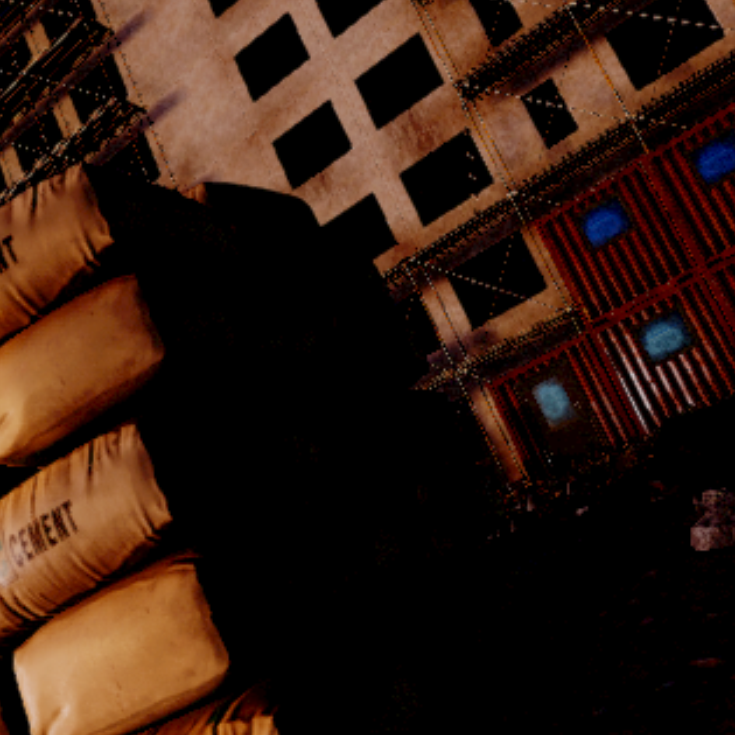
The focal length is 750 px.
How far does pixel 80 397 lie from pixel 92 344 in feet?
0.26

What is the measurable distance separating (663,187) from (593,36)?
10.9m

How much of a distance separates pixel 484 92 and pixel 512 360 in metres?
8.90

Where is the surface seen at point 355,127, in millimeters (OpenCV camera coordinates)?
(-341, -8682, 26954)

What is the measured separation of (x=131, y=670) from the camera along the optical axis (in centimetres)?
95

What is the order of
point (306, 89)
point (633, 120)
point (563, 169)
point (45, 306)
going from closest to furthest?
1. point (45, 306)
2. point (633, 120)
3. point (563, 169)
4. point (306, 89)

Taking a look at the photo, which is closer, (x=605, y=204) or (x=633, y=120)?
(x=605, y=204)

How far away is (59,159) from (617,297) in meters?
26.1

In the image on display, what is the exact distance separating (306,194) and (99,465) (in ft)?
91.1

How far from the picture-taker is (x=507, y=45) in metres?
22.4

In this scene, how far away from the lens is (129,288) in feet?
3.49

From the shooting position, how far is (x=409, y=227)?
25.9 metres

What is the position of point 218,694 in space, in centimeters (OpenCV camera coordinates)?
(-18, 41, 95)

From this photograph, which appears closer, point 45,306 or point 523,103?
point 45,306

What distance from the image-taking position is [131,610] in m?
0.96

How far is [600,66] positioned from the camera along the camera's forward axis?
21.1 metres

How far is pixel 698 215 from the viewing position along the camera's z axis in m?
14.1

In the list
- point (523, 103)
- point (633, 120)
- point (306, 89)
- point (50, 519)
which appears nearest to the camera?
point (50, 519)

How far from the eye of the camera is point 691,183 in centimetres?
1419

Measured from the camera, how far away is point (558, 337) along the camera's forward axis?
23408 millimetres

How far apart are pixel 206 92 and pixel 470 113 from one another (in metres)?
12.3

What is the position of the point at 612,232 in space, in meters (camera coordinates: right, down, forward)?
(5.05, -2.79, 14.94)
